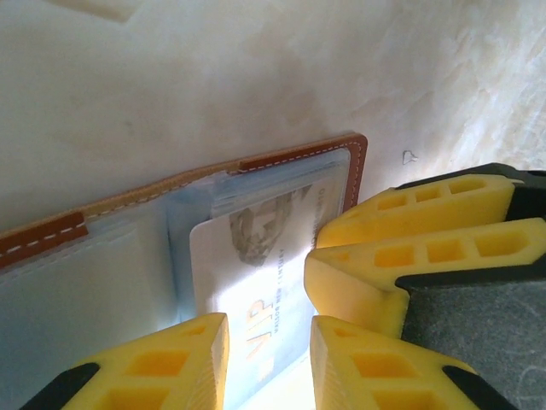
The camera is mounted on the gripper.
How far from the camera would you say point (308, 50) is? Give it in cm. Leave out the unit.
9.7
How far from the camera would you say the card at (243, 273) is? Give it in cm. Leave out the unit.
9.8
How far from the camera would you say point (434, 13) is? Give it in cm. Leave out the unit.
12.7
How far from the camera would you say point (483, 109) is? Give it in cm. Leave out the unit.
19.6
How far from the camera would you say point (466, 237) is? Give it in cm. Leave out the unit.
8.2
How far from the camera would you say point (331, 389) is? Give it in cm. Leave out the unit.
6.7
